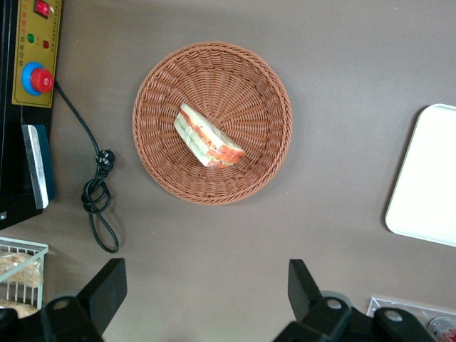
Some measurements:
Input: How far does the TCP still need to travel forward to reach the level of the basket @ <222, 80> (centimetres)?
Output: 39.3cm.
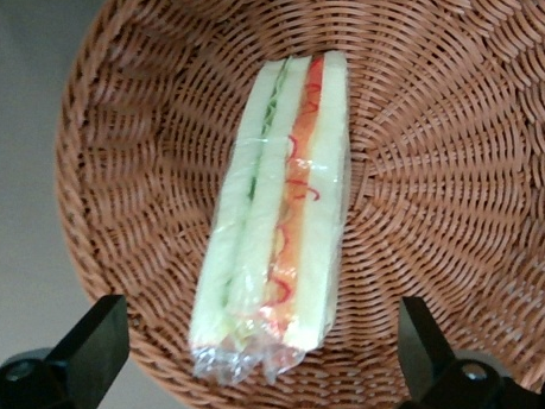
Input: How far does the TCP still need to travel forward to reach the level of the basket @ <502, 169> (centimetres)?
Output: 9.6cm.
